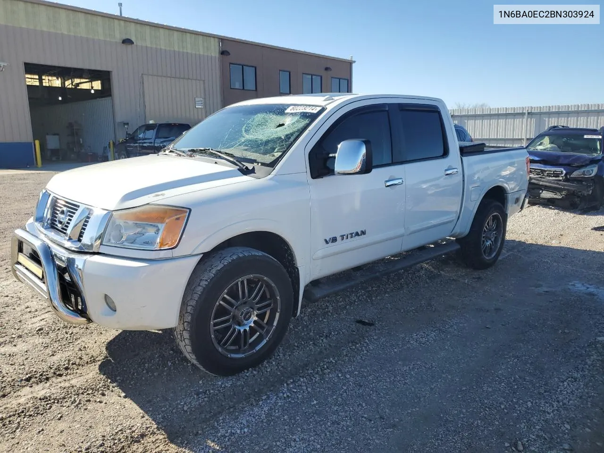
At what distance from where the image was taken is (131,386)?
3.12 m

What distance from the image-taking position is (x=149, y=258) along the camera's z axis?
108 inches

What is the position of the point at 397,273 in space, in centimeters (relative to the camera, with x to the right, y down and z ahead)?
(116, 58, 557)

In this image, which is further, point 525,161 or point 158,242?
point 525,161

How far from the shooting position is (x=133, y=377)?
3215mm

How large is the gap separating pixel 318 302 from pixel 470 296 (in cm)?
165

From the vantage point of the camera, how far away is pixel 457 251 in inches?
221

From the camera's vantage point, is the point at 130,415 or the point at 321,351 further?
the point at 321,351

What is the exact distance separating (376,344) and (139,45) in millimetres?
23381

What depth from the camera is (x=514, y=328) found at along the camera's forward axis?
4.13 meters

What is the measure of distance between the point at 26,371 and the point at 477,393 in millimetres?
3129

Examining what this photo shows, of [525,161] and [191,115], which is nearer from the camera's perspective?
[525,161]

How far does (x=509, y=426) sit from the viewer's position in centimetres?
277

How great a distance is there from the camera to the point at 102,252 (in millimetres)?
2793

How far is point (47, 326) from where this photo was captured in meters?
3.87

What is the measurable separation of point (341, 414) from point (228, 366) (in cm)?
83

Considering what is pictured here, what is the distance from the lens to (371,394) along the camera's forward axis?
309 centimetres

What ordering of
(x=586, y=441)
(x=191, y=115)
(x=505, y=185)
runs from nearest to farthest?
(x=586, y=441) < (x=505, y=185) < (x=191, y=115)

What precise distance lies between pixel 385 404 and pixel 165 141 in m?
16.9

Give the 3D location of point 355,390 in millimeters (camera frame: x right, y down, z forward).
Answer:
(362, 1123, 3127)

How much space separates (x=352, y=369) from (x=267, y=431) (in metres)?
0.91

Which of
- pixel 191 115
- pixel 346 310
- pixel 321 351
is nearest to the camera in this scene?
pixel 321 351

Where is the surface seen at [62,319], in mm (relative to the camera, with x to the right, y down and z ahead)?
(-1540, 595, 2939)
